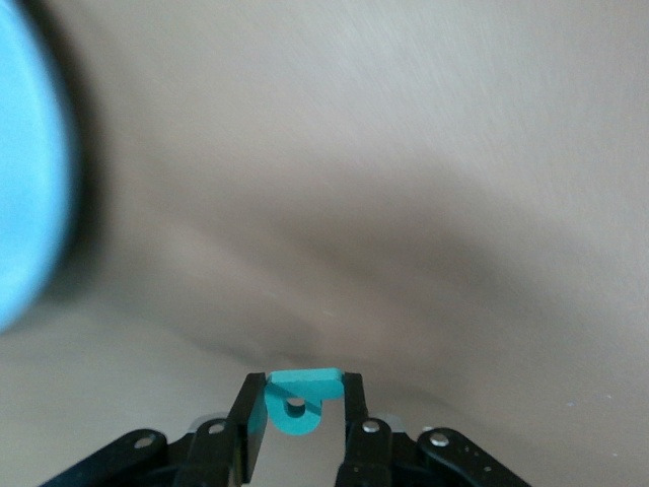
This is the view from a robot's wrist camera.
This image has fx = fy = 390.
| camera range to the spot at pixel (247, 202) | 171 mm |
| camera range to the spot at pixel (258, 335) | 188 mm |
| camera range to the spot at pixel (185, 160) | 170 mm |
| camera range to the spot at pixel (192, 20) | 154 mm |
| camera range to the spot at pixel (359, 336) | 180 mm |
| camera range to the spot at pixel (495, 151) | 150 mm |
